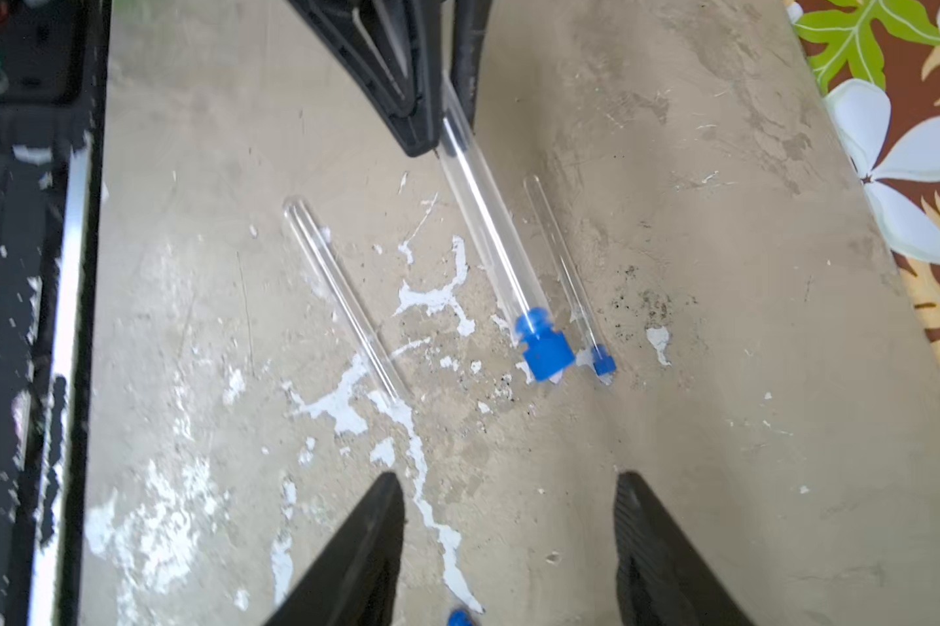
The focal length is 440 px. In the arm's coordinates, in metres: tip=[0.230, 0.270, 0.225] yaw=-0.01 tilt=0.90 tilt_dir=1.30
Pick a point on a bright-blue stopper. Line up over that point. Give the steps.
Bright-blue stopper: pixel (539, 348)
Spot straight below the gripper: (408, 461)
Error right in the image: about 0.019 m
Error up in the image: about 0.037 m
Image right, in the arm's axes = (cos(yaw), sin(yaw)) = (cos(-0.01), sin(-0.01)) = (1.000, -0.010)
Image up, in the arm's axes = (-sin(yaw), cos(yaw)) = (0.010, 1.000)
Move = error right * image right + error up * image up = 0.019 * (1.000, -0.010) + 0.037 * (0.010, 1.000) = (0.019, 0.037) m
New position = tip + move = (0.230, 0.270) + (0.019, 0.037) = (0.249, 0.307) m
Length of the move = sqrt(0.019^2 + 0.037^2) = 0.042 m
Lined up before the move (within 0.02 m)? 0.042 >= 0.02, so no
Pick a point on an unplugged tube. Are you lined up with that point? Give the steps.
Unplugged tube: pixel (344, 299)
Spot straight below the gripper: (408, 461)
Error right in the image: about -0.053 m
Error up in the image: about 0.095 m
Image right, in the arm's axes = (cos(yaw), sin(yaw)) = (cos(-0.01), sin(-0.01)) = (1.000, -0.010)
Image up, in the arm's axes = (-sin(yaw), cos(yaw)) = (0.010, 1.000)
Move = error right * image right + error up * image up = -0.053 * (1.000, -0.010) + 0.095 * (0.010, 1.000) = (-0.052, 0.096) m
New position = tip + move = (0.230, 0.270) + (-0.052, 0.096) = (0.178, 0.366) m
Length of the move = sqrt((-0.052)^2 + 0.096^2) = 0.109 m
Lined up (within 0.02 m)? 0.109 >= 0.02, so no
